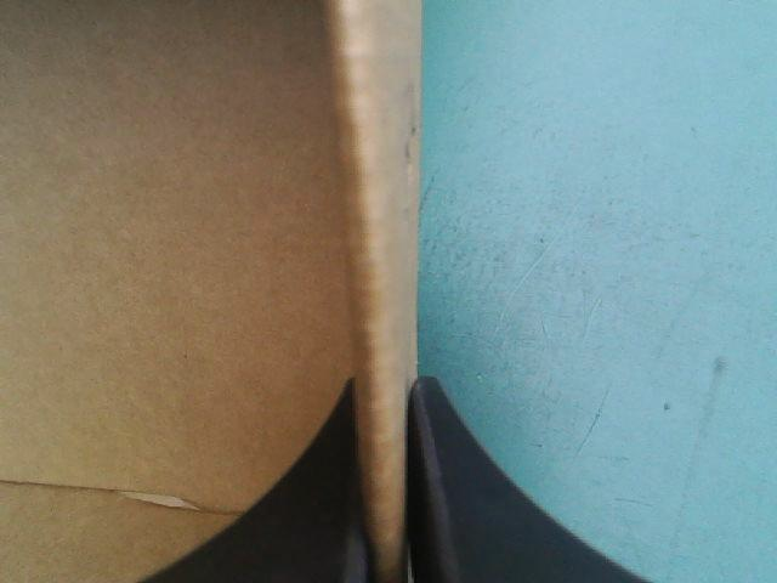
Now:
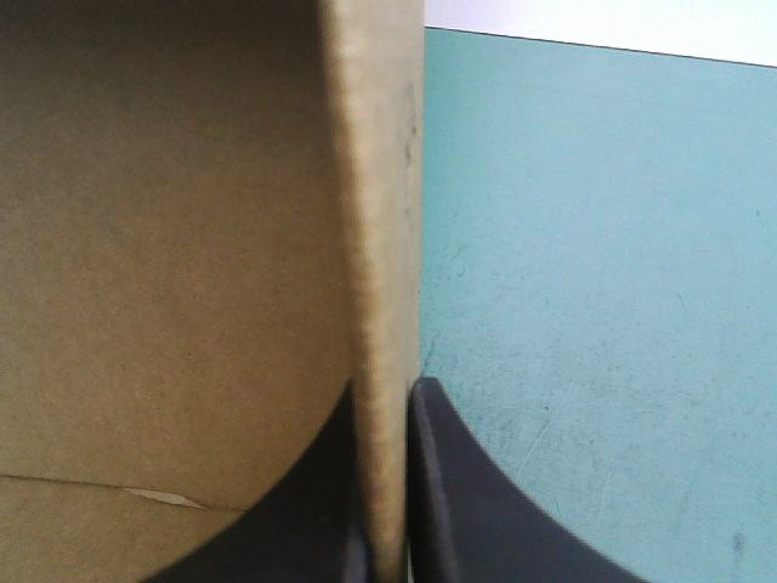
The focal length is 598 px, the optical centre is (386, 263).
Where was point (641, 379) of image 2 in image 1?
[642, 213]
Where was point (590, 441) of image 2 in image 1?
[583, 271]
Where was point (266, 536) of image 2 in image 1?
on the gripper
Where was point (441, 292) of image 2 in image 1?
[443, 126]
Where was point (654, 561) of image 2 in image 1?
[634, 380]
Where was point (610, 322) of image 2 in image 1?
[616, 156]
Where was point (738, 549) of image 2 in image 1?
[719, 372]
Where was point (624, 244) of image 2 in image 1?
[641, 74]
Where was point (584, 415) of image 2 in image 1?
[579, 248]
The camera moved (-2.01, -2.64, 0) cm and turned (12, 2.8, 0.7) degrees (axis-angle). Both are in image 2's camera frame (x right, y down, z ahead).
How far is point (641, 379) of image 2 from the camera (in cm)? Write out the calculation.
Match in image 1: (642, 213)
Lens distortion: small
With the camera's turn undone = (642, 213) rotated by (-12, -2.8, -0.7) degrees = (609, 336)
Parallax in y = 336 - 379 = -43 px
Pixels from centre = 336 - 263 = 73 px
Depth = (focal length * move down - pixels from centre * move ahead) / parallax = (598 * (-2.64) - 73 * 0) / (-43) = (-1578.72 - 0) / (-43) = -1578.72 / (-43) = 36.7 cm
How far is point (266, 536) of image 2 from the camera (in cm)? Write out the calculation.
Match in image 1: it moves with the camera, so can't triangulate
Depth by eye ~ 6.8 cm
